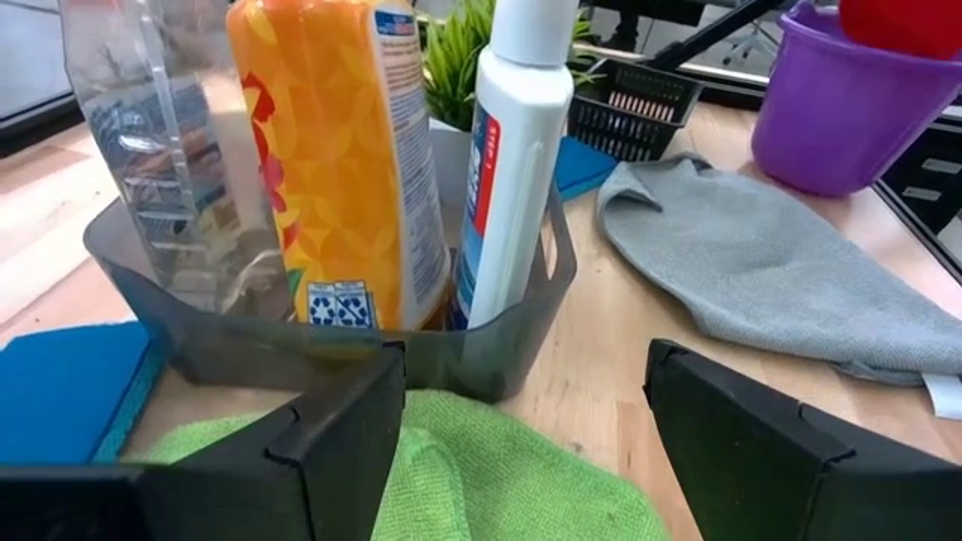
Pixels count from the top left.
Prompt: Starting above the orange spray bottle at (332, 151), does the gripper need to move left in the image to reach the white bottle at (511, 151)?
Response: no

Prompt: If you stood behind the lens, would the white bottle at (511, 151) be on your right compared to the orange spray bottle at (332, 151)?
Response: yes

